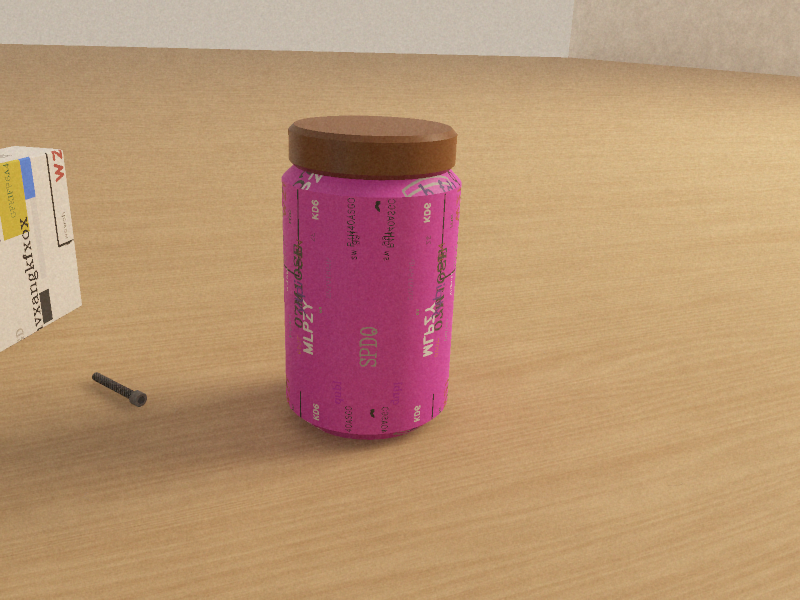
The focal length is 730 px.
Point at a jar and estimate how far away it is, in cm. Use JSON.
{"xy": [369, 272], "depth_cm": 25.7}
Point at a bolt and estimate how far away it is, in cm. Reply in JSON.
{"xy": [122, 390], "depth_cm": 31.0}
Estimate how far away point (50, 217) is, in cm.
37.5
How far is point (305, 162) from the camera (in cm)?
25.6
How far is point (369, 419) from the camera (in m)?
0.28
